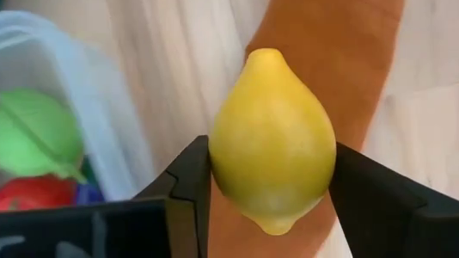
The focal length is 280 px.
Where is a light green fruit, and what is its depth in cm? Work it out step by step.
Location: (29, 134)
Edges: (30, 176), (36, 92)
Span in pixels = √((36 − 30)² + (176 − 92)²) = 84 px
True span ≈ 5.3 cm
Depth = focal length × true span / span in pixels = 280 × 5.3 / 84 = 17.7 cm
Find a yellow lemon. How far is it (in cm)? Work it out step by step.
Location: (272, 146)
Edges: (228, 98), (322, 196)
Span in pixels = √((322 − 228)² + (196 − 98)²) = 136 px
True span ≈ 4.5 cm
Depth = focal length × true span / span in pixels = 280 × 4.5 / 136 = 9.3 cm
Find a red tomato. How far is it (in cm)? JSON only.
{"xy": [45, 192], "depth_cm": 18.6}
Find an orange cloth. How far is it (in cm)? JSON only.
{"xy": [331, 21], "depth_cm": 14.1}
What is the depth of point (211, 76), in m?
0.186
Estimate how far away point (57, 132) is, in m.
0.170
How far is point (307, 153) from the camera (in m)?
0.086
